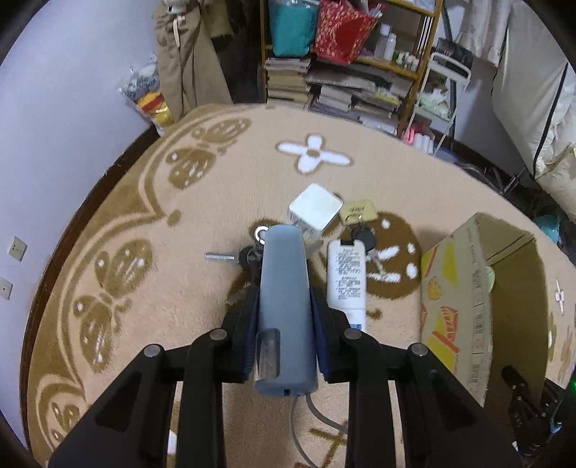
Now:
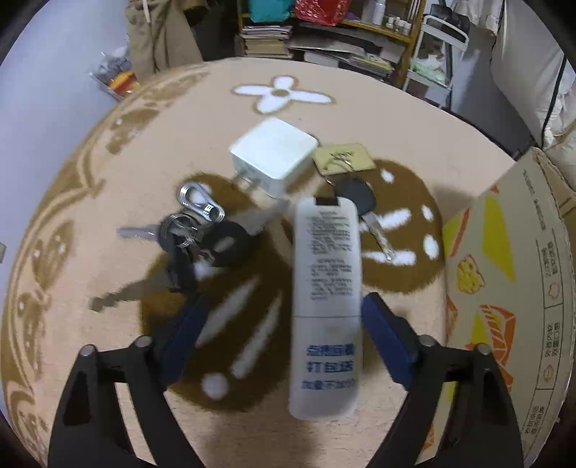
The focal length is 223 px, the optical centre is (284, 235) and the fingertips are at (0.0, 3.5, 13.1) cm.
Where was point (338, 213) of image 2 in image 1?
[354, 250]
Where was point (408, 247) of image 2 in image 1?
[396, 271]
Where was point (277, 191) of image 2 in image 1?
[317, 236]
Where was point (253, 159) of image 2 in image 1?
[304, 214]
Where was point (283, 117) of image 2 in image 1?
[318, 180]
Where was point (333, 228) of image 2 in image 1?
[350, 259]
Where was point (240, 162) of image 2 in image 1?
[295, 216]
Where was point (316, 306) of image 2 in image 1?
[340, 303]
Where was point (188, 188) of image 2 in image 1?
[259, 230]
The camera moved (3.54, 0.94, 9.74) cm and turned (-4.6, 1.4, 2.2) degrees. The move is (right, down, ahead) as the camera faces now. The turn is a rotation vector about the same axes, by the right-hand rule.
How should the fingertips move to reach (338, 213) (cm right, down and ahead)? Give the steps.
Match in image 1: (354, 250)
Lens distortion: too large to triangulate
Depth by eye ≈ 14.0 cm
Right of the camera = (x - centre x) * depth / focal length = (338 - 284) * 14.0 / 223 = 3.4 cm
Down from the camera = (y - centre y) * depth / focal length = (213 - 235) * 14.0 / 223 = -1.4 cm
Offset = (right, down, depth) - fingertips = (3.4, -1.4, 14.0) - (0.0, 3.5, 13.1) = (3.4, -4.9, 0.9) cm
Between the fingers? no
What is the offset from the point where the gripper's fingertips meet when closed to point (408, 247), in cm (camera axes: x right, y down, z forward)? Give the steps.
Match in image 1: (396, 271)
Lens distortion: too large to triangulate
Depth by eye ≈ 14.8 cm
Right of the camera ≈ 9.3 cm
Down from the camera ≈ 0.9 cm
Offset = (right, down, depth) - fingertips = (9.3, 0.9, 14.8) - (0.0, 3.5, 13.1) = (9.3, -2.6, 1.7) cm
Between the fingers? no
